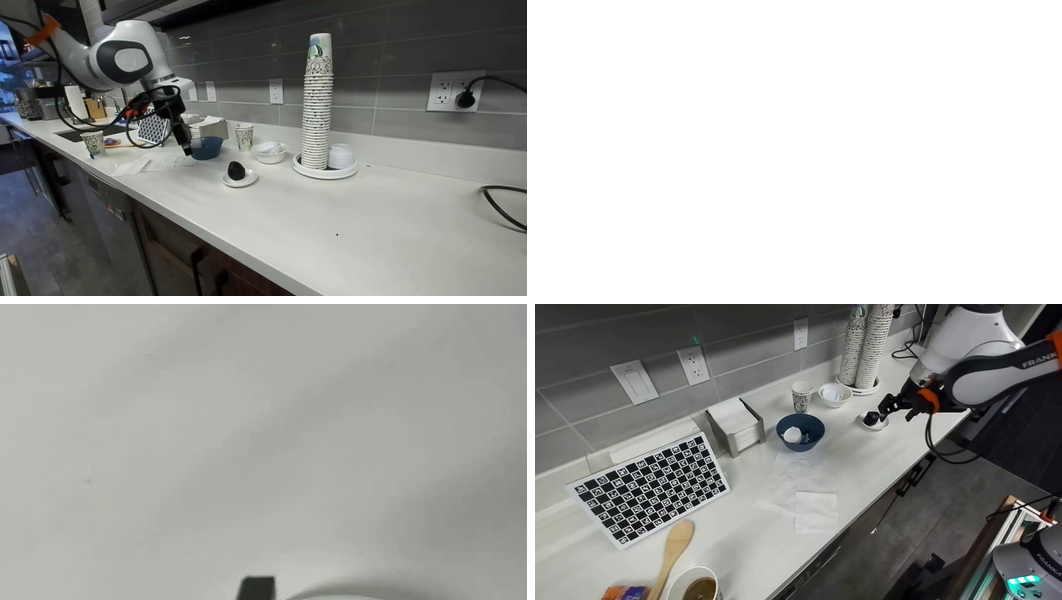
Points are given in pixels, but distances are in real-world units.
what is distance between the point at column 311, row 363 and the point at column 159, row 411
About 0.060m.

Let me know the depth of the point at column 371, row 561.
About 0.314m.

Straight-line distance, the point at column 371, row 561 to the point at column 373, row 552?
About 0.005m.

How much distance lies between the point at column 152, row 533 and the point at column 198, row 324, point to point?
About 0.093m.

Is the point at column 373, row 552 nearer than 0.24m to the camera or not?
No.

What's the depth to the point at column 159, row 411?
About 0.282m.

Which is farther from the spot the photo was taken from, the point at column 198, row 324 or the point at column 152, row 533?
The point at column 152, row 533.

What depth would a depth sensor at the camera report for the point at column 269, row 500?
About 0.300m.

